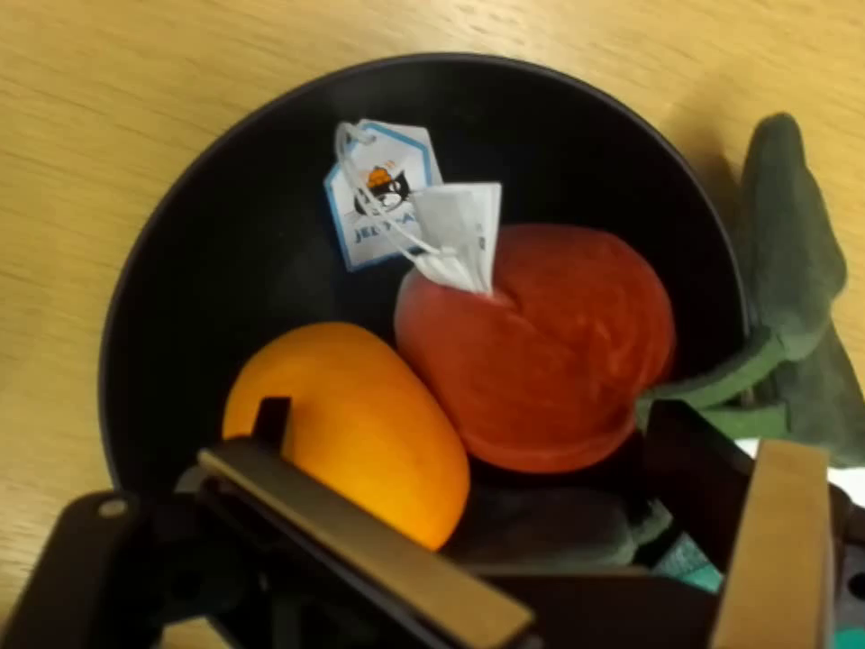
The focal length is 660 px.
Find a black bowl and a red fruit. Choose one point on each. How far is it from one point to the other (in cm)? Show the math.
Black bowl: at (233, 276), depth: about 21.1 cm
Red fruit: at (538, 357), depth: about 16.8 cm
Gap across the image: about 8.8 cm
Depth gap = 21.1 - 16.8 = 4.3 cm
Total distance = sqrt(gap across the image^2 + depth gap^2) = sqrt(8.8^2 + 4.3^2) = 9.8 cm
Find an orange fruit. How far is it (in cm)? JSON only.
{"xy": [374, 443], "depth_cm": 15.8}
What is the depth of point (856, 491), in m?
0.252
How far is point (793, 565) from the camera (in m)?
0.087
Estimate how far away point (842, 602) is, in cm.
8.1
